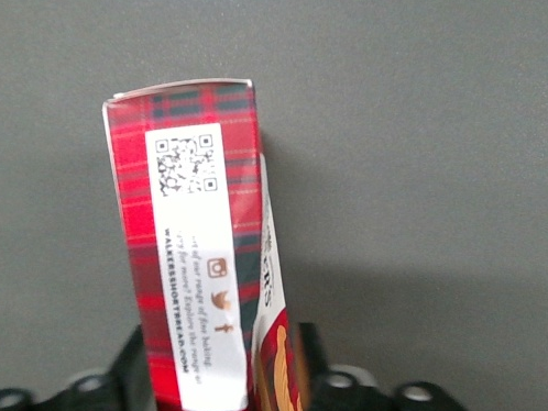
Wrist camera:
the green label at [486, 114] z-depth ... Green label not visible.
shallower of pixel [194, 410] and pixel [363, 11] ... Pixel [194, 410].
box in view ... Yes.
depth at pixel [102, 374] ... 11.8 centimeters.
